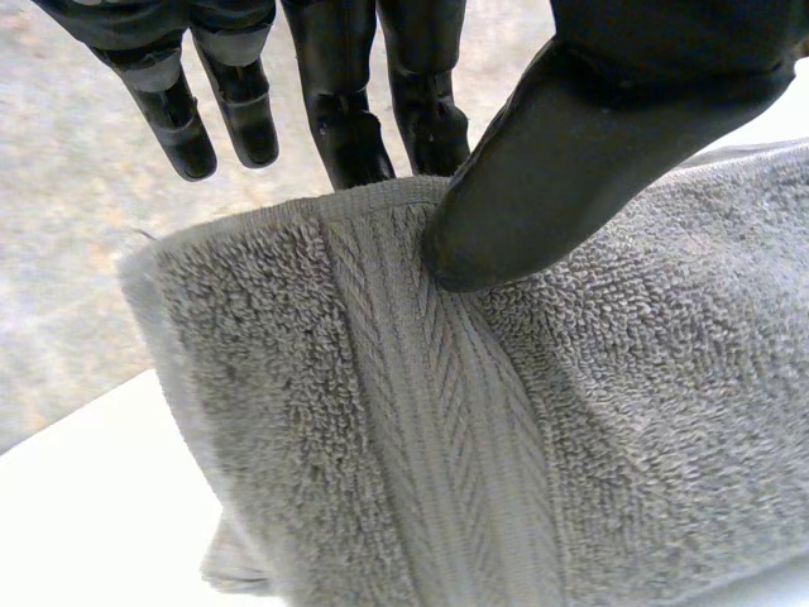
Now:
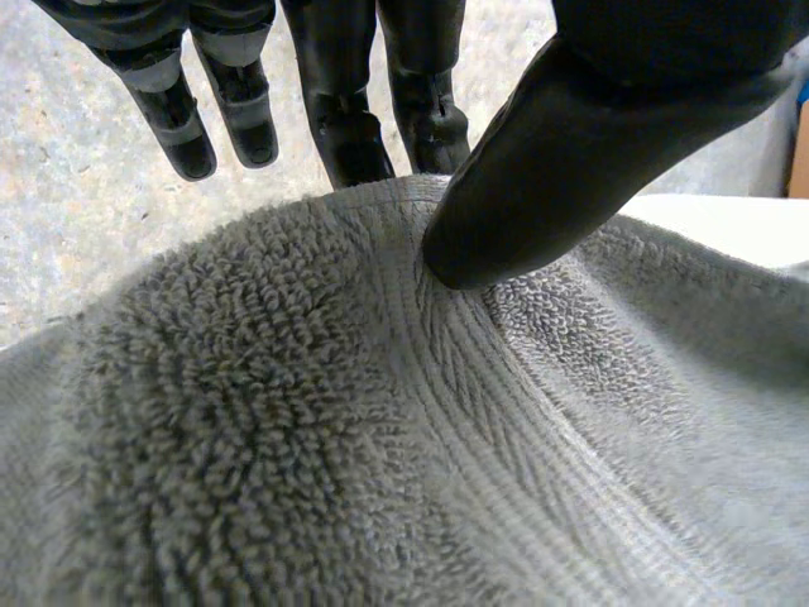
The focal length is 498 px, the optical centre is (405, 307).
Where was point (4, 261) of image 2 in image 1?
[120, 317]
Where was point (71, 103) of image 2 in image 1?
[127, 191]
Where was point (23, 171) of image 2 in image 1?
[112, 251]
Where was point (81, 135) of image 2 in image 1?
[140, 213]
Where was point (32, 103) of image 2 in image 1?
[103, 201]
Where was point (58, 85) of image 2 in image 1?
[115, 182]
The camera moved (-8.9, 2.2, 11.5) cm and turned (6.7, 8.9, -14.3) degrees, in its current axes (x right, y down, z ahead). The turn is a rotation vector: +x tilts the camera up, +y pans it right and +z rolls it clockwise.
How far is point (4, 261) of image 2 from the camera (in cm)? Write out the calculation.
Match in image 1: (120, 317)
Lens distortion: small
Without the rotation = (120, 317) rotated by (-6.7, -8.9, 14.3) degrees = (6, 290)
Disparity in y = 290 − 261 = 29 px
Pixels from centre = 290 − 307 = -17 px
Depth = (focal length × move down − pixels from centre × move ahead) / disparity = (498 × 2.2 − (-17) × 11.5) / 29 = (1095.6 − (-195.5)) / 29 = 1291.1 / 29 = 44.5 cm
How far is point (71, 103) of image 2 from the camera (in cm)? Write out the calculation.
Match in image 1: (127, 191)
Lens distortion: small
Without the rotation = (127, 191) rotated by (-6.7, -8.9, 14.3) degrees = (61, 163)
Disparity in y = 163 − 103 = 60 px
Pixels from centre = 163 − 307 = -144 px
Depth = (focal length × move down − pixels from centre × move ahead) / disparity = (498 × 2.2 − (-144) × 11.5) / 60 = (1095.6 − (-1656)) / 60 = 2751.6 / 60 = 45.9 cm
